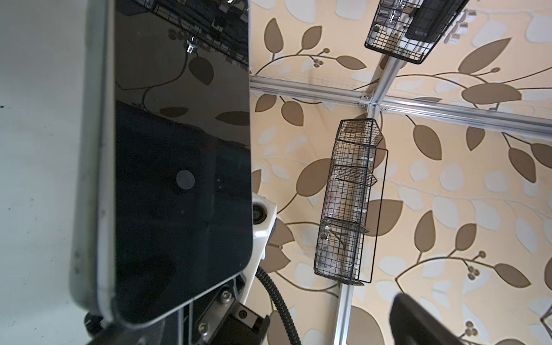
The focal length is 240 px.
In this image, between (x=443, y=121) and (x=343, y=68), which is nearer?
(x=343, y=68)

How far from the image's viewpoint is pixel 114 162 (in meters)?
0.066

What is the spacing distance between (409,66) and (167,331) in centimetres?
70.6

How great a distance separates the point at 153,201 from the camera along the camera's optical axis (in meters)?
0.076

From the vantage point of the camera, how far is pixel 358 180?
0.645m

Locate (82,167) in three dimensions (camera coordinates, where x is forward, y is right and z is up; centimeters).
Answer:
(6.6, -5.4, 0.1)

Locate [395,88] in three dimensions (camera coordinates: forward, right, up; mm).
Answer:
(686, 351, 230)

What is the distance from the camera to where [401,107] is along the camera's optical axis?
0.722 meters

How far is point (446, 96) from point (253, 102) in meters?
0.581

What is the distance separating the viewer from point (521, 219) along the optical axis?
0.627 metres

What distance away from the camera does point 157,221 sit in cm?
7.6

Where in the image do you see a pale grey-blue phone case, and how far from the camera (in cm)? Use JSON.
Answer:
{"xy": [89, 146], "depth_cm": 6.5}

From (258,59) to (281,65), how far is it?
7.3 centimetres

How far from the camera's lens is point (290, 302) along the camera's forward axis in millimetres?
642

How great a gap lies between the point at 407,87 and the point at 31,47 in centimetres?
75.9

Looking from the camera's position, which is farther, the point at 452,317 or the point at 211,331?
the point at 452,317

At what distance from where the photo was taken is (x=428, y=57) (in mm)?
564

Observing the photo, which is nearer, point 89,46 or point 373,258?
point 89,46
